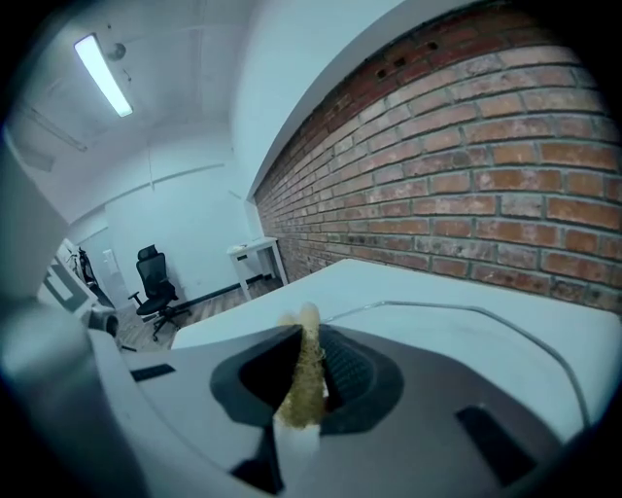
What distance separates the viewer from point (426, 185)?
331mm

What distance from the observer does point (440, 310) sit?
0.642ft

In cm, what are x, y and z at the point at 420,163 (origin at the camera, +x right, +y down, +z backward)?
(30.2, -24.8, -32.2)

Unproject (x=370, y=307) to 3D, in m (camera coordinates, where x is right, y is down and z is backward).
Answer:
(0.111, 0.107, -0.262)

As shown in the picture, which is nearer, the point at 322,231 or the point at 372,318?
the point at 372,318

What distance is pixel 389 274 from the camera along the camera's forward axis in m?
0.363

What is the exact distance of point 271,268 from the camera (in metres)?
2.393

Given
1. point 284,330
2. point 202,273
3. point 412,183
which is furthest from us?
point 202,273

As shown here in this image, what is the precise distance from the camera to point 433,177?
1.002ft

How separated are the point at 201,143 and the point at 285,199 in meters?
2.104

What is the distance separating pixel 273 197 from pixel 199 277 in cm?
182.7

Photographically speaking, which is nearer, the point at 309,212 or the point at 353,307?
the point at 353,307

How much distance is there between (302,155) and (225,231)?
1894mm

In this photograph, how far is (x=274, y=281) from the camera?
226.8cm

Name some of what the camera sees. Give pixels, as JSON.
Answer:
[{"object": "ceiling strip light", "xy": [102, 73]}, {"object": "black office chair", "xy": [156, 283]}]

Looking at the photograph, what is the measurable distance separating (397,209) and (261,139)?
3.305ft

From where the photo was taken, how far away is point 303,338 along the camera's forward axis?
0.340 feet

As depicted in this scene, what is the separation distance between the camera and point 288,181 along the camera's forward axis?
103.2 centimetres
